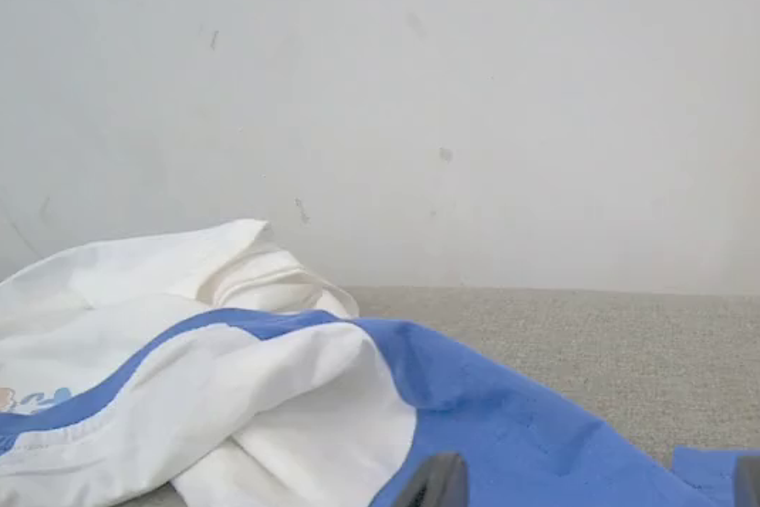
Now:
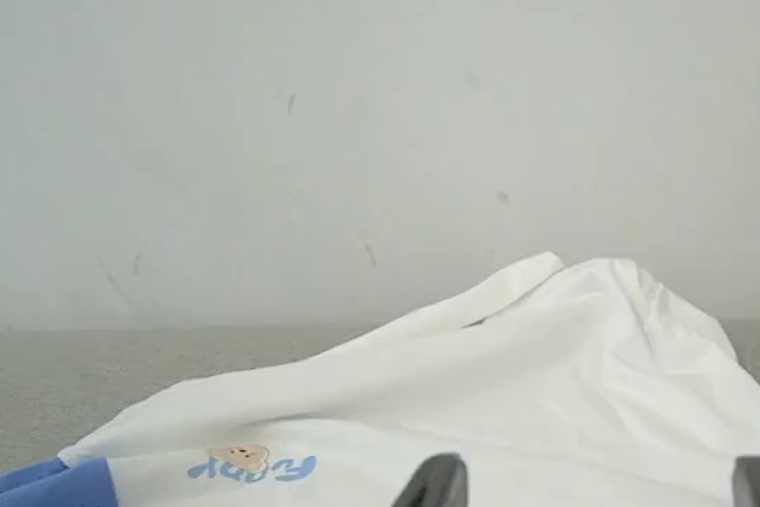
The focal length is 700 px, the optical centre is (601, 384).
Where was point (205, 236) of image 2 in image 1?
[119, 184]
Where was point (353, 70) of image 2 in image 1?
[284, 8]
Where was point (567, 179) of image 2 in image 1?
[516, 140]
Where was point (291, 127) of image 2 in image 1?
[215, 67]
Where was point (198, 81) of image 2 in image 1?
[111, 12]
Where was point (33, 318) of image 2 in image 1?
out of view
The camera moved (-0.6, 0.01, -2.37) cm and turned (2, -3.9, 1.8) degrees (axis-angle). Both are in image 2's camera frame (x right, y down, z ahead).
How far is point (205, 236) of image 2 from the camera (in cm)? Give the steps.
Match in image 1: (119, 184)
Lens distortion: too large to triangulate
Estimated depth ≈ 61.1 cm
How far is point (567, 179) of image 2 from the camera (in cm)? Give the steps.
Match in image 1: (516, 140)
Lens distortion: small
Corrected for the turn = (516, 140) rotated by (-2, 3.9, -1.8) degrees = (558, 170)
Disparity in x = 558 - 567 = -9 px, too small to triangulate
Estimated depth ≈ 54.3 cm
